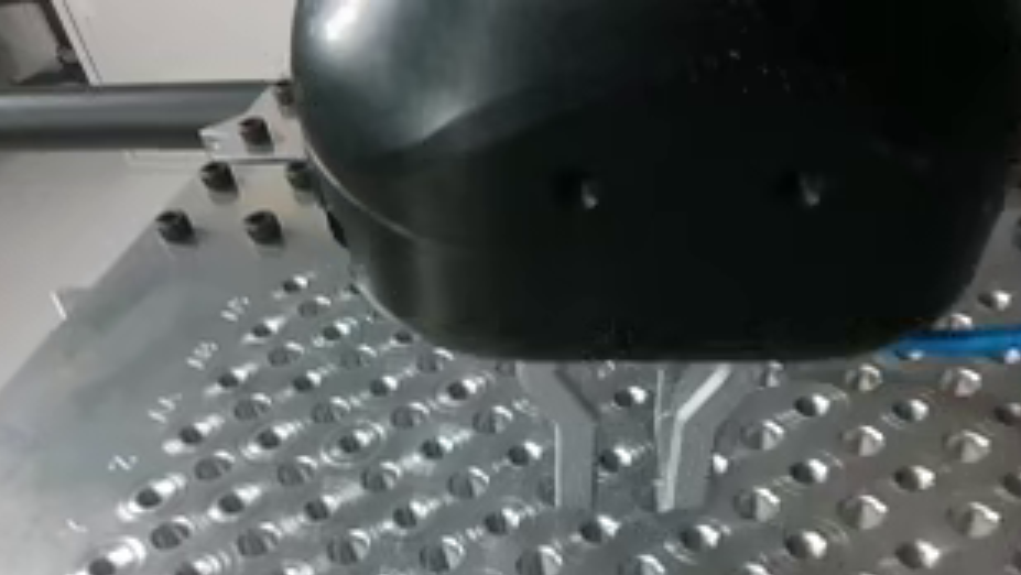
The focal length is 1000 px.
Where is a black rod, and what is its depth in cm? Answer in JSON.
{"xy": [110, 117], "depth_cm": 45.7}
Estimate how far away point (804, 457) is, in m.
0.207
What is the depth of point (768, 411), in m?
0.219
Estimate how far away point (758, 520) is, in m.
0.197
